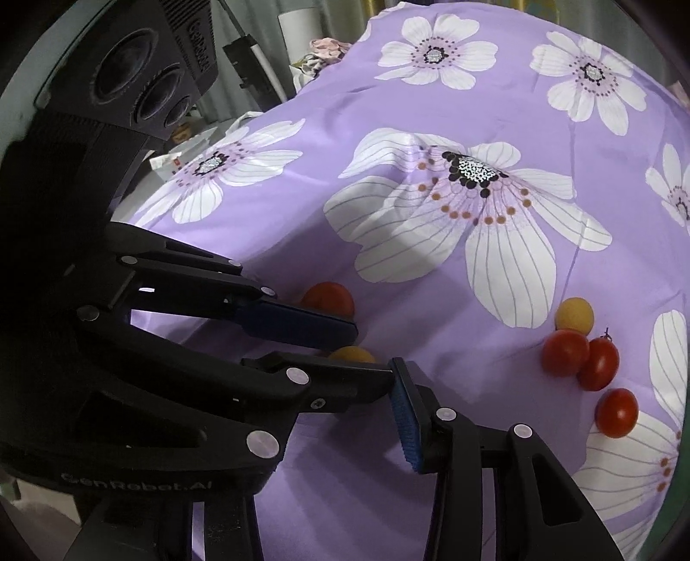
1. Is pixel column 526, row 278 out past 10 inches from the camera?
no
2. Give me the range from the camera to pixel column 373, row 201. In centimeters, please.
Estimated at 17.0 centimeters.
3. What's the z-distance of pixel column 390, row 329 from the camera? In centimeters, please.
It's 14.1 centimeters away.
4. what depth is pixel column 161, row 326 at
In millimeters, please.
The depth is 157 millimeters.
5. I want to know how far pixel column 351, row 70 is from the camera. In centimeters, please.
Estimated at 43.1 centimeters.
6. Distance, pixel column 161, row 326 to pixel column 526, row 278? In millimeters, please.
roughly 250 millimeters
